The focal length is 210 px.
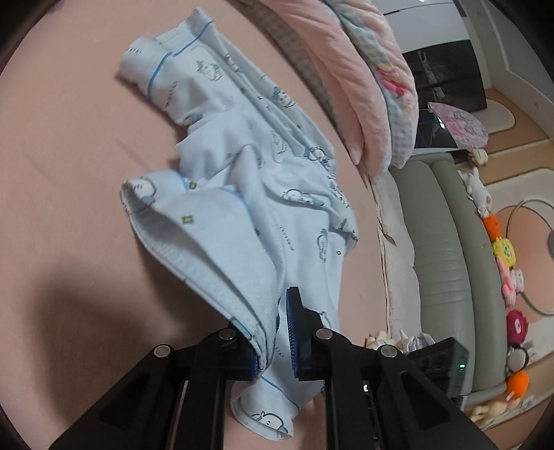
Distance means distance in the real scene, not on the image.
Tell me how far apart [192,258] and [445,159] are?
5.651ft

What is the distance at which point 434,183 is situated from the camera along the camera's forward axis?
1.053 meters

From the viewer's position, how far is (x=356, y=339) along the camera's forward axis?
1.007ft

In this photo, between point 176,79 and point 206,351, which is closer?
point 206,351

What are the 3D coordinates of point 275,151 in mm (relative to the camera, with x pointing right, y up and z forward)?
(2, 97, 230)

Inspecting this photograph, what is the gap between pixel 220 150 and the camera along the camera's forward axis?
0.123m

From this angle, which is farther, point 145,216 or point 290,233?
point 290,233

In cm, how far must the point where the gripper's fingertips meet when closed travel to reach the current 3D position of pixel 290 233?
6.2

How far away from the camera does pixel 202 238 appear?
8.4cm

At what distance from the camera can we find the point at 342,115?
1.740 ft

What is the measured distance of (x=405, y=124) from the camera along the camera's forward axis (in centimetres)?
52.9

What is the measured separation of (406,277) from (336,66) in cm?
76.0

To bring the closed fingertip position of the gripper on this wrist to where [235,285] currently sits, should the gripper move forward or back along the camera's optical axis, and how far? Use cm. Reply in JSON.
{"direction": "back", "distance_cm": 4.4}

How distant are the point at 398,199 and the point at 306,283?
1182 mm

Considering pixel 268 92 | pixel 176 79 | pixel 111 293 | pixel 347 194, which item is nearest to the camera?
pixel 111 293

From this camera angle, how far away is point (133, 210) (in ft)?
0.323

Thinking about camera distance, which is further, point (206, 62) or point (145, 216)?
point (206, 62)

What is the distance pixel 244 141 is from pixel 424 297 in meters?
1.018

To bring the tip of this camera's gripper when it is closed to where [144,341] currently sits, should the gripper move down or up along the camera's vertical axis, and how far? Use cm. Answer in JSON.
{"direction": "down", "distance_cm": 2.0}

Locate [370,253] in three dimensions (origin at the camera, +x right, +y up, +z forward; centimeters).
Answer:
(24.5, -4.4, 49.8)

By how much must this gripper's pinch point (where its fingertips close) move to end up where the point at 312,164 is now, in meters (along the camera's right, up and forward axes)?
(0.050, 0.126, 0.126)

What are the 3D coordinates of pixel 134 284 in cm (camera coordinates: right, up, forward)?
(-7.3, -2.5, 9.2)

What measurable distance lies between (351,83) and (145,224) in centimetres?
57.3

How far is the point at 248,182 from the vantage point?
4.97 inches

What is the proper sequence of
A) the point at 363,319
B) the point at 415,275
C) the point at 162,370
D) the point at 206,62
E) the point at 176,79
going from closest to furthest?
the point at 162,370 → the point at 176,79 → the point at 206,62 → the point at 363,319 → the point at 415,275

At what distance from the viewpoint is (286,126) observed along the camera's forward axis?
0.866ft

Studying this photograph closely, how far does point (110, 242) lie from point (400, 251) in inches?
35.34
